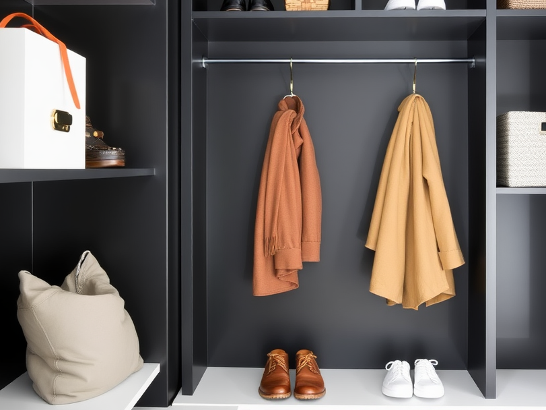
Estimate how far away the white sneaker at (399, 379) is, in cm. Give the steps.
Edge pixels: (397, 360), (397, 397)
Physical size across the line of sight ≈ 13.6 cm
Size in the image = 397 − 360 = 37 px
Focal length ≈ 630 px
Distance from the camera = focal length × physical size / size in the image = 630 × 13.6 / 37 = 231.6 cm
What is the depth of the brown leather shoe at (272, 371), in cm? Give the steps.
Edge pixels: (274, 349), (276, 399)
Physical size across the line of sight ≈ 18.0 cm
Size in the image = √((276 − 274)² + (399 − 349)²) = 50 px
Distance from the camera = focal length × physical size / size in the image = 630 × 18.0 / 50 = 226.8 cm
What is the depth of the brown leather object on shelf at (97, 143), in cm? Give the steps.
Edge pixels: (86, 115), (86, 167)
Physical size across the line of sight ≈ 15.3 cm
Size in the image = 167 − 115 = 52 px
Distance from the camera = focal length × physical size / size in the image = 630 × 15.3 / 52 = 185.4 cm
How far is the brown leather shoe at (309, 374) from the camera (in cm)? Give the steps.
Edge pixels: (308, 349), (308, 399)
Physical size across the line of sight ≈ 18.3 cm
Size in the image = 399 − 349 = 50 px
Distance from the camera = focal length × physical size / size in the image = 630 × 18.3 / 50 = 230.6 cm
